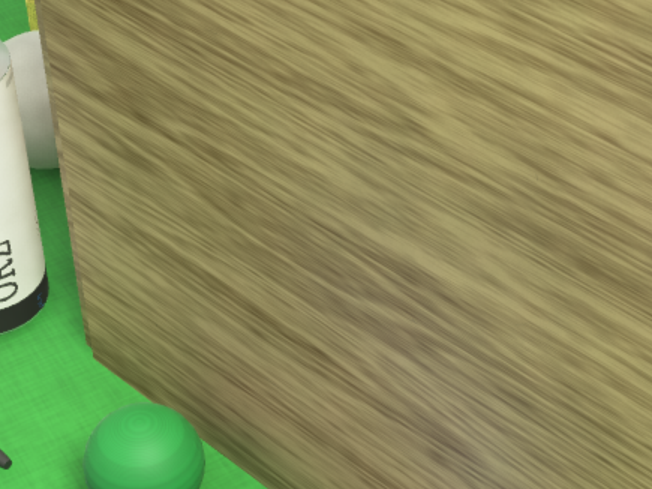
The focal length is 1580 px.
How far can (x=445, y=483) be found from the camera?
538mm

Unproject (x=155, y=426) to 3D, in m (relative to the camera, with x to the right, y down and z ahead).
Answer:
(-0.064, 0.069, 0.596)

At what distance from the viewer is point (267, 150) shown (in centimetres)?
51.3

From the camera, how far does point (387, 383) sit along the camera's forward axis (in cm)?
53.2

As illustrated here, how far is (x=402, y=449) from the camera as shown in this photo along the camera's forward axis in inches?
21.50

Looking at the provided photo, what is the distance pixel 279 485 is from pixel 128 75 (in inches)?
7.00

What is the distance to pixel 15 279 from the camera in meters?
0.679

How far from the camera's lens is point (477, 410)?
0.503 meters

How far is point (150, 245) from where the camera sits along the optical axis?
60.0 cm

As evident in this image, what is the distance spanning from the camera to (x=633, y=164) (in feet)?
1.313

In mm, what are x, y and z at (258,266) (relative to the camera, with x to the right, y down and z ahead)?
(-24, 8, 552)

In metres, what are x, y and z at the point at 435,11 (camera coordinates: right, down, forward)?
(0.029, -0.062, 0.424)

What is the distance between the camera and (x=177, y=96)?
1.753ft
